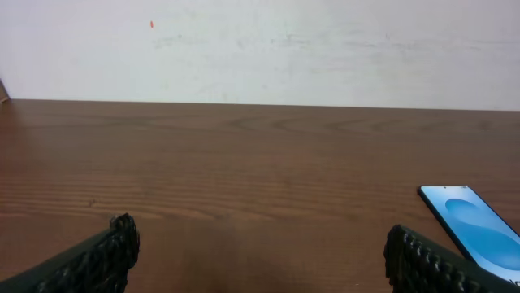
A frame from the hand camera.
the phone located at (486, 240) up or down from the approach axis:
down
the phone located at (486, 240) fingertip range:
326 mm
